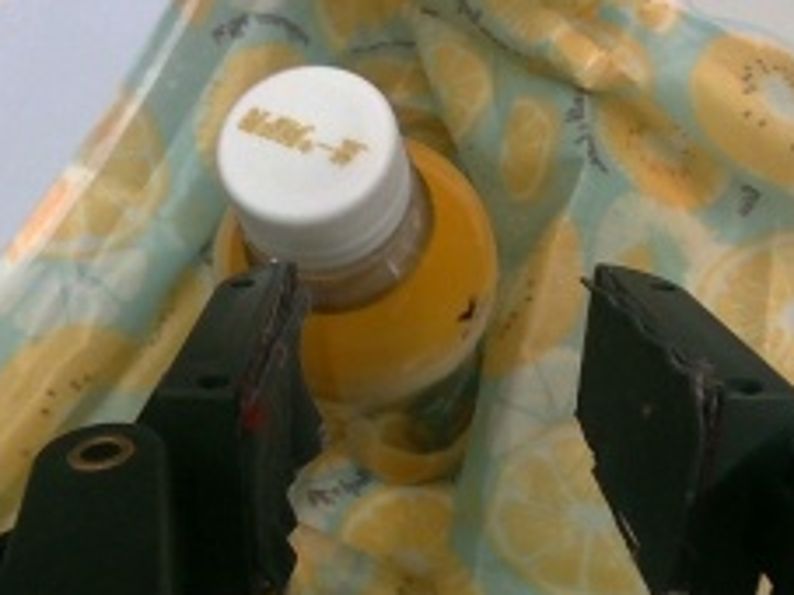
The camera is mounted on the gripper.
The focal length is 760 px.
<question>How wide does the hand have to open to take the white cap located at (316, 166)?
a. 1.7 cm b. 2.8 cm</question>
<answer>b.</answer>
